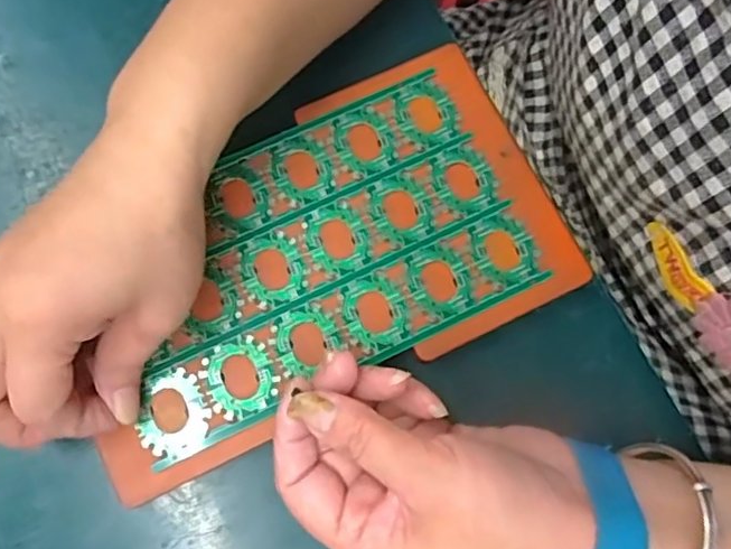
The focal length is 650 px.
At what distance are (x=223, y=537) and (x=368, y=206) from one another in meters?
0.166

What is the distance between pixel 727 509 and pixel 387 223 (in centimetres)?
17.9

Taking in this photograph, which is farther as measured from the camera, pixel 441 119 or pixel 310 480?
pixel 441 119

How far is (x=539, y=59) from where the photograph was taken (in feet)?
1.184

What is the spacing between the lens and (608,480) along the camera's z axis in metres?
0.249

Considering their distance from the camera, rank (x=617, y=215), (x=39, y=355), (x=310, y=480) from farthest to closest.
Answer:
(x=617, y=215), (x=310, y=480), (x=39, y=355)

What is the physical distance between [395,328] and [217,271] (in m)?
0.087

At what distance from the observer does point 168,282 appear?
24.1 centimetres

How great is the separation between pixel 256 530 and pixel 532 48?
0.935 feet

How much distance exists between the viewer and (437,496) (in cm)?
22.4

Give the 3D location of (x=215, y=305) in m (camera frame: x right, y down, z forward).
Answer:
(-0.069, 0.014, 0.299)

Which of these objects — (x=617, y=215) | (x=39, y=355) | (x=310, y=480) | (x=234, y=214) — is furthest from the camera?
(x=234, y=214)

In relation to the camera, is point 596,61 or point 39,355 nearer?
point 39,355

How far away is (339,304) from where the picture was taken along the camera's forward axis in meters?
0.303

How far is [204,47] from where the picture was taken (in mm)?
245

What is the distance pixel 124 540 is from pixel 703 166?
27.3 cm

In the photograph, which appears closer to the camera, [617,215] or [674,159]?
[674,159]

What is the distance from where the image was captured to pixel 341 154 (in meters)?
0.322

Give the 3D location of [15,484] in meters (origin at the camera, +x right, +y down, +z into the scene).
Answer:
(-0.158, 0.094, 0.286)

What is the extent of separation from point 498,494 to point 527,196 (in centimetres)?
15.4

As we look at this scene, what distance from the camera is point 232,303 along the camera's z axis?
0.982 feet

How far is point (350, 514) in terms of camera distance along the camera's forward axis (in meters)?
0.246

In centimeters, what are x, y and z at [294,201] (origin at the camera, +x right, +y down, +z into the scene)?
(-3.4, -3.5, 31.4)
